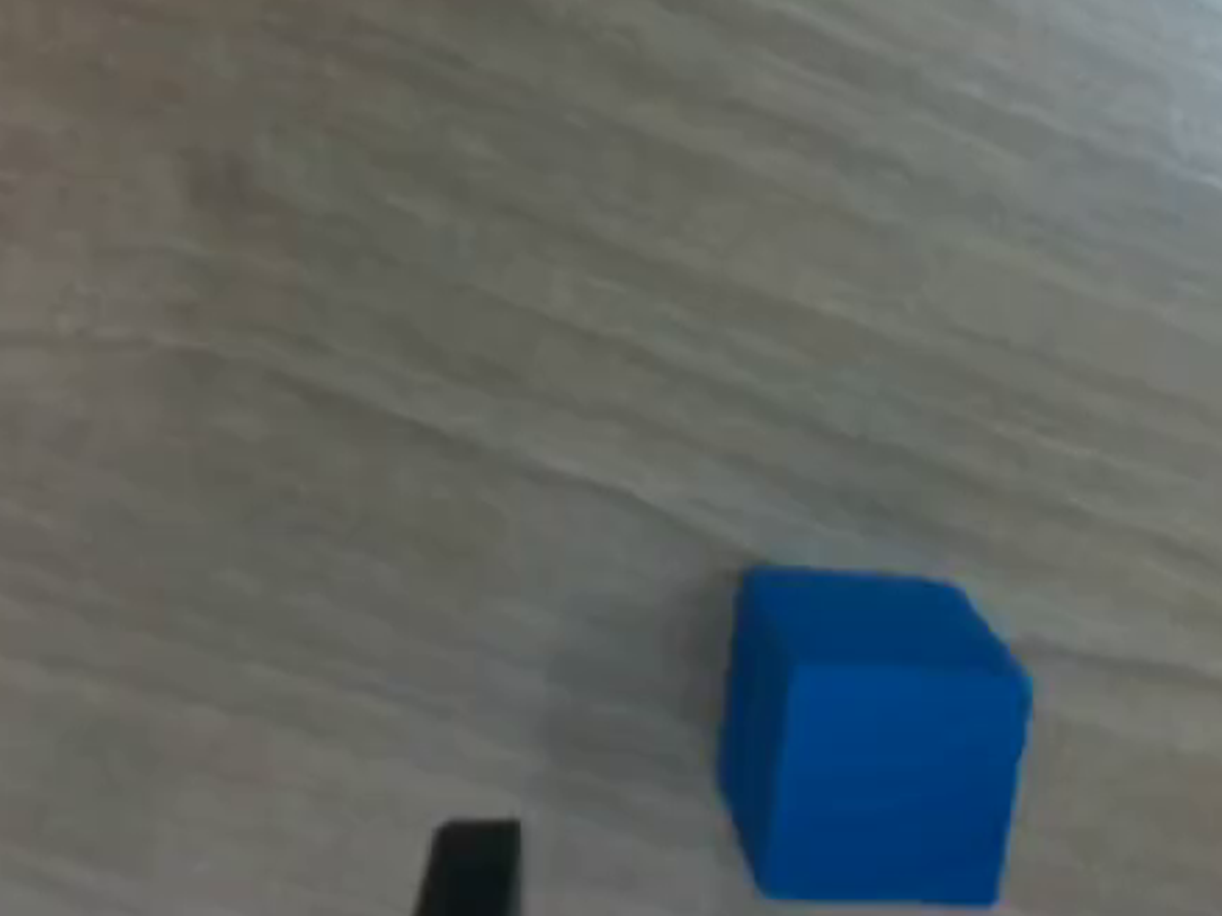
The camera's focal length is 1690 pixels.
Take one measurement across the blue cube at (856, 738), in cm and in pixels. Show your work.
Physical span ≈ 3.3 cm
Edge pixels: (726, 726), (1019, 755)
Span in the image = sqrt((1019 - 726)^2 + (755 - 726)^2) = 294 px
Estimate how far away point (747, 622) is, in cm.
18.6
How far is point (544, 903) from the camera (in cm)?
19.5
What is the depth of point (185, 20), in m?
0.169
